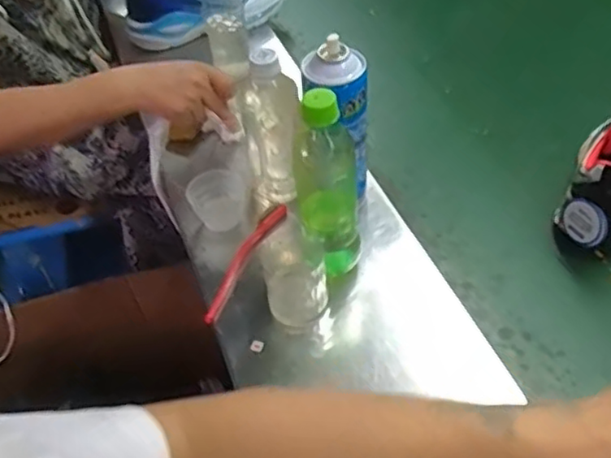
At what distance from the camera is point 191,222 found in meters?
0.750

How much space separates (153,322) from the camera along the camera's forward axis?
1.075 metres

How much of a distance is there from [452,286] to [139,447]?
0.442 m

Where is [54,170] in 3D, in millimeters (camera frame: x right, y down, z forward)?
(-389, -91, 998)

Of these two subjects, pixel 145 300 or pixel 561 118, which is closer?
pixel 561 118

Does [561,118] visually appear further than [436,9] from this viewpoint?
No

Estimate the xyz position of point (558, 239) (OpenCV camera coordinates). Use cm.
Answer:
(28.3, 1.1, 72.1)

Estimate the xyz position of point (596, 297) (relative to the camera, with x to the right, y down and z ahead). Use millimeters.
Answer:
(303, 71, 671)

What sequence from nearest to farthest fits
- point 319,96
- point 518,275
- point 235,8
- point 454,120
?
1. point 319,96
2. point 518,275
3. point 454,120
4. point 235,8

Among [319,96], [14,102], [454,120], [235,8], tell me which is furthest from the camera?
[235,8]

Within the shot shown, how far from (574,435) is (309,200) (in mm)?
358

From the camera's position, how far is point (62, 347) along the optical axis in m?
1.052

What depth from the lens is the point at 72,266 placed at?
124.2cm

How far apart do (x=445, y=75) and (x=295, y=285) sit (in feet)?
1.452

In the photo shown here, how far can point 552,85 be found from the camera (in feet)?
2.872

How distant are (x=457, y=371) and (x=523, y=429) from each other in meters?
0.251

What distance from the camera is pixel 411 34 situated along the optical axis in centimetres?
100.0

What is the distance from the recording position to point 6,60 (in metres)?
0.887

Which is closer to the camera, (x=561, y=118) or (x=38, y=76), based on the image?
(x=561, y=118)

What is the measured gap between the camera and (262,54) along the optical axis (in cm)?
64.5

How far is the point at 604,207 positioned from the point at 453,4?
48.4 cm

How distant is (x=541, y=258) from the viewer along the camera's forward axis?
710 mm

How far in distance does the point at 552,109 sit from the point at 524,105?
0.037 m
